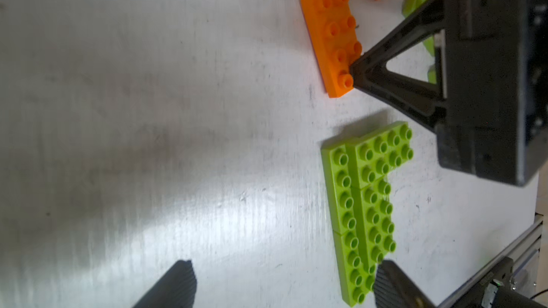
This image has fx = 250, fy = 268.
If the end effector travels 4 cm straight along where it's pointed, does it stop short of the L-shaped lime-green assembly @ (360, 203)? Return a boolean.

true

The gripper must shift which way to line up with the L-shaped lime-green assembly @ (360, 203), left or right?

Should be right.

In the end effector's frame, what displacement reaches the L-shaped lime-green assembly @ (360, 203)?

It's 5.5 cm to the right, 4.1 cm down and 8.1 cm forward.

